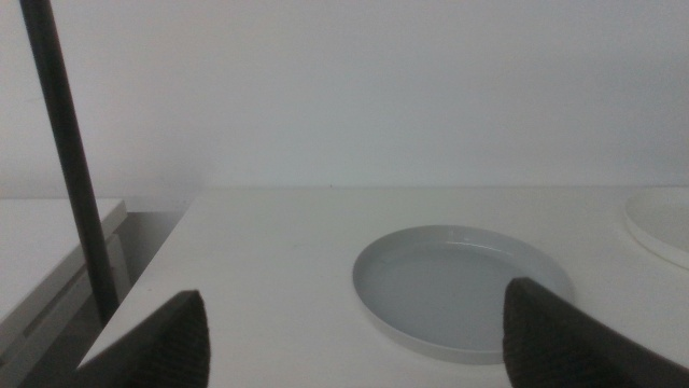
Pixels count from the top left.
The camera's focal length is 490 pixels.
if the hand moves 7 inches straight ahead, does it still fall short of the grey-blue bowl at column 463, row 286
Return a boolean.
True
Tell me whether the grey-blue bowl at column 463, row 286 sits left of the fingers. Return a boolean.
False
